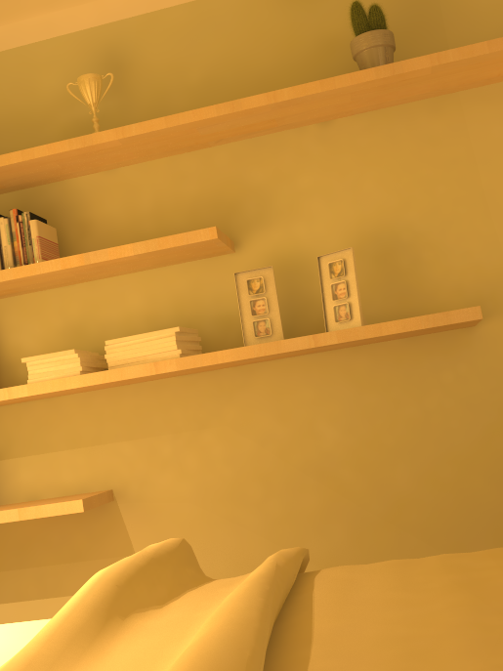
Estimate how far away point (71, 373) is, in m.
3.022
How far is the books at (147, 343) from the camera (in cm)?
298.0
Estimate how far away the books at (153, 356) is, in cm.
295.2
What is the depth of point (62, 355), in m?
3.024
